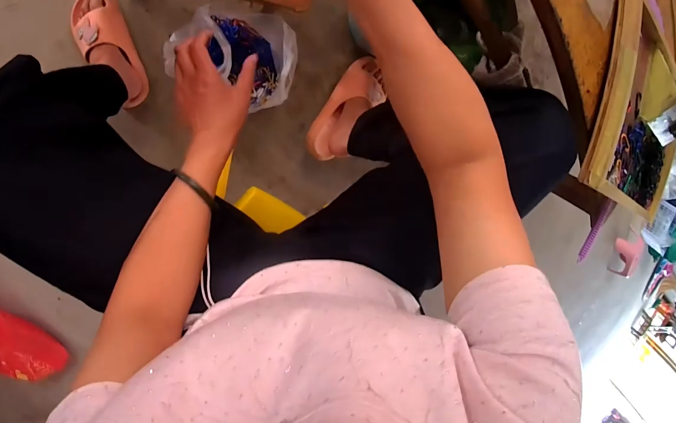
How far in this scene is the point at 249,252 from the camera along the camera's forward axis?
0.59 meters

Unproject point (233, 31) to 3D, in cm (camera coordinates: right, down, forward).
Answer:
(-18.9, -33.9, 60.4)

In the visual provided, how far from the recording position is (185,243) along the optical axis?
33.2cm

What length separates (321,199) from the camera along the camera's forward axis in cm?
83.8

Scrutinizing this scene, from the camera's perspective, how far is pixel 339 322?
231 mm

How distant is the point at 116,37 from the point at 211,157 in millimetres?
391

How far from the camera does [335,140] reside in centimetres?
70.2

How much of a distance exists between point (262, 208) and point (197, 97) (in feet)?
0.71

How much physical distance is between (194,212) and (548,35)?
0.48 m

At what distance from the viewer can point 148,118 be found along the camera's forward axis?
66.5 centimetres

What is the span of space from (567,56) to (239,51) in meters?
0.56

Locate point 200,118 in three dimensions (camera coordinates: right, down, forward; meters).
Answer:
(-0.156, -0.106, 0.384)

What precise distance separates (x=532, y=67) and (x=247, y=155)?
0.93 meters

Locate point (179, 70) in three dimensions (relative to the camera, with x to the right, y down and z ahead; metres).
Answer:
(-0.185, -0.166, 0.377)

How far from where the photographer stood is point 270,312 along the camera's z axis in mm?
255

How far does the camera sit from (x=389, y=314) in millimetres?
243

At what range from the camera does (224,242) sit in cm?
58.0

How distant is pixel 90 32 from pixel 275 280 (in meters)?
0.54
